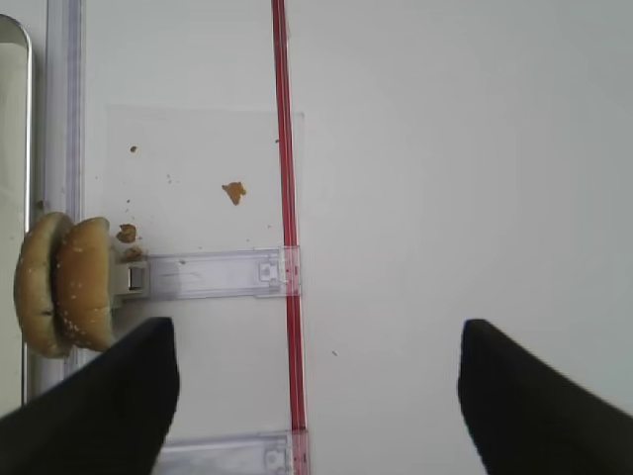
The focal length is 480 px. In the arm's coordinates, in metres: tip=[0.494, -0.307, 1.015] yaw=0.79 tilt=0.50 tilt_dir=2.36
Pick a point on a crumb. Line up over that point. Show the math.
Crumb: pixel (235, 190)
Spot straight below the gripper: (316, 305)
Offset right in the picture ≈ -0.064 m
Offset up in the picture ≈ 0.089 m
Picture right, in the arm's axes = (cos(yaw), sin(yaw)) = (cos(0.79), sin(0.79)) = (0.704, 0.710)
Picture up, in the arm's axes = (-sin(yaw), cos(yaw)) = (-0.710, 0.704)
Move = offset right × picture right + offset up × picture up = -0.064 × (0.704, 0.710) + 0.089 × (-0.710, 0.704) = (-0.108, 0.017) m
New position = tip + move = (0.494, -0.307) + (-0.108, 0.017) = (0.386, -0.290) m
Distance to move = √((-0.108)² + 0.017²) = 0.109 m
Lined up before the move (within 0.02 m)? 0.109 ≥ 0.02, so no
